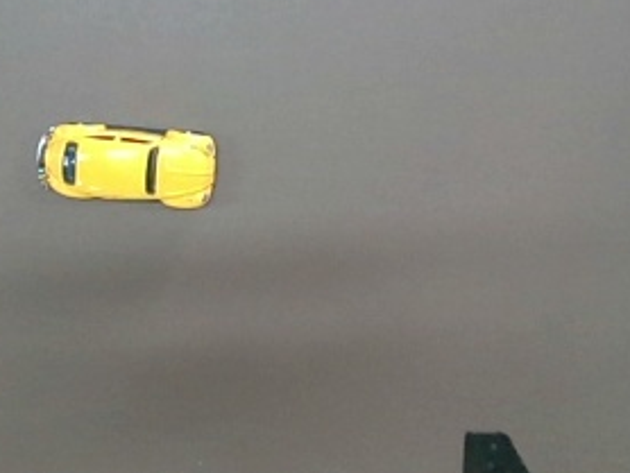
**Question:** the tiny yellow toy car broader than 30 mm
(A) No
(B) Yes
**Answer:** B

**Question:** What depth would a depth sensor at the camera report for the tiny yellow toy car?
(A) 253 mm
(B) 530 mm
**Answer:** B

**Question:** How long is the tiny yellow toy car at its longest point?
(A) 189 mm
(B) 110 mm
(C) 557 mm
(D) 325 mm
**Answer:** B

